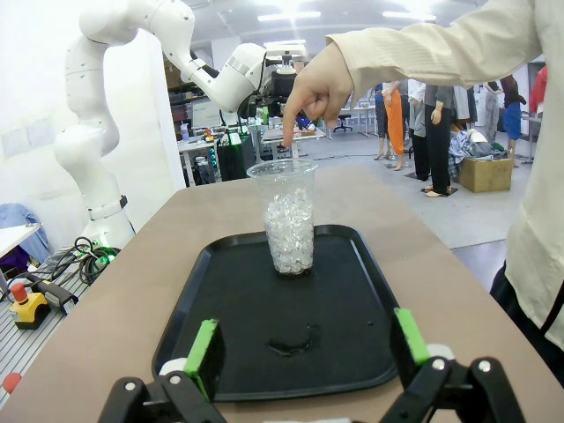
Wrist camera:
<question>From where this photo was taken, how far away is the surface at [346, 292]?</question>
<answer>Close to 36.7 centimeters.</answer>
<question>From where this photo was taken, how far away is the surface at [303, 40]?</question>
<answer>Close to 501.1 centimeters.</answer>
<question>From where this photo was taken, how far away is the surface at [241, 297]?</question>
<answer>Close to 39.3 centimeters.</answer>
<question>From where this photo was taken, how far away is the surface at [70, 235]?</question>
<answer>Close to 203.6 centimeters.</answer>
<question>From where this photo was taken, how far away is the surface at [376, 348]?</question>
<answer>Close to 27.4 centimeters.</answer>
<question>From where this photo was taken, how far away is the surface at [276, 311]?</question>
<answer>Close to 35.6 centimeters.</answer>
